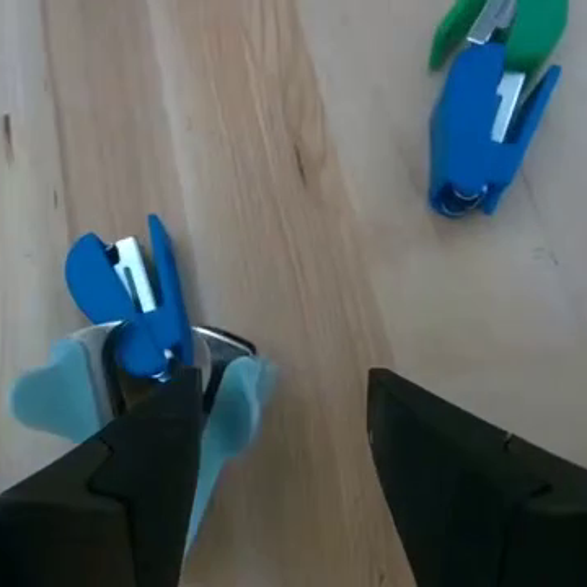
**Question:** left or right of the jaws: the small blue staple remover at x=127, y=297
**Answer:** left

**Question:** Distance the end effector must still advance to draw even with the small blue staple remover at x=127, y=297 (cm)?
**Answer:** 2.0 cm

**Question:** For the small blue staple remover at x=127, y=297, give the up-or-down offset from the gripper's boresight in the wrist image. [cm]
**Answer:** 1.3 cm up

